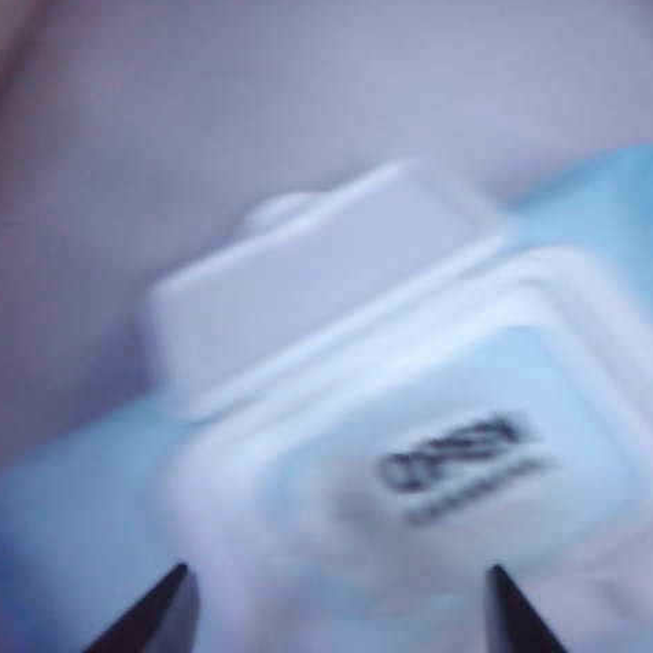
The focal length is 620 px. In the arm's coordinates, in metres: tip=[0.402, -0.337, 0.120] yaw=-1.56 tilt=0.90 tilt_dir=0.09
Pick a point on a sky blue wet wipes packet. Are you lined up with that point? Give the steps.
Sky blue wet wipes packet: at (631, 207)
Going straight down, the gripper lands at: (365, 576)
Error right in the picture ≈ 0.064 m
Error up in the picture ≈ 0.090 m
Picture right, in the arm's axes = (cos(yaw), sin(yaw)) = (cos(-1.56), sin(-1.56)) = (0.011, -1.000)
Picture up, in the arm's axes = (-sin(yaw), cos(yaw)) = (1.000, 0.011)
Move = error right · picture right + error up · picture up = 0.064 · (0.011, -1.000) + 0.090 · (1.000, 0.011) = (0.091, -0.063) m
Target = tip + move = (0.402, -0.337) + (0.091, -0.063) = (0.493, -0.400) m
Distance to move = √(0.091² + (-0.063)²) = 0.111 m
Lined up (within 0.02 m)? 0.111 ≥ 0.02, so no
